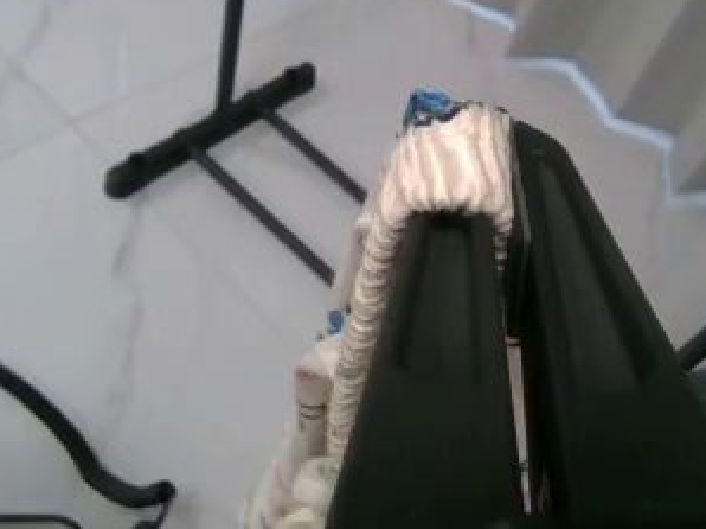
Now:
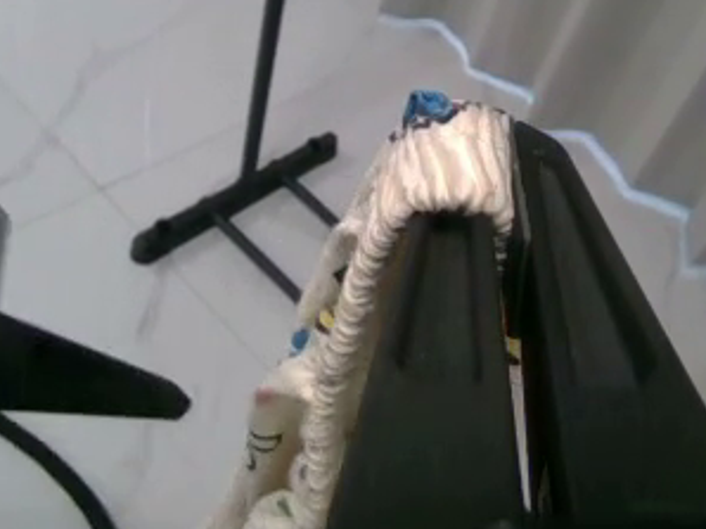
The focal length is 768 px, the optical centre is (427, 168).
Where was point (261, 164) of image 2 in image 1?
[237, 96]
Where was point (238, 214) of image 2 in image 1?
[214, 147]
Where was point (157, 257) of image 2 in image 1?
[132, 191]
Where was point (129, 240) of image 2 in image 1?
[102, 175]
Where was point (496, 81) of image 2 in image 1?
[478, 9]
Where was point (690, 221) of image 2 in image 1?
[674, 150]
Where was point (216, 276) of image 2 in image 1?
[194, 209]
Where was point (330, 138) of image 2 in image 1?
[308, 69]
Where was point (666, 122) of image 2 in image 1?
[652, 47]
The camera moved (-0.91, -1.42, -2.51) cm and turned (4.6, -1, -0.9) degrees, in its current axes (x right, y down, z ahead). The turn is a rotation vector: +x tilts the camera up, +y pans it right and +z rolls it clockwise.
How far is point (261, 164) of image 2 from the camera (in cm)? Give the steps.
Same point in image 1: (237, 96)
Lens distortion: small
With the camera's turn undone = (237, 96) rotated by (-4.6, 1, 0.9) degrees = (253, 155)
Shift in y = 155 - 164 = -9 px, too small to triangulate
Depth ≈ 130.0 cm
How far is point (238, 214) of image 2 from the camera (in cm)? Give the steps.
Same point in image 1: (214, 147)
Lens distortion: small
With the camera's turn undone = (214, 147) rotated by (-4.6, 1, 0.9) degrees = (228, 205)
Shift in x = 228 - 238 = -10 px
Pixels from centre = 228 - 427 = -199 px
Depth = (focal length × move right - pixels from centre × move ahead) / shift = (768 × (-0.91) - (-199) × (-2.51)) / (-10) = (-698.88 - 499.49) / (-10) = -1198.37 / (-10) = 119.8 cm
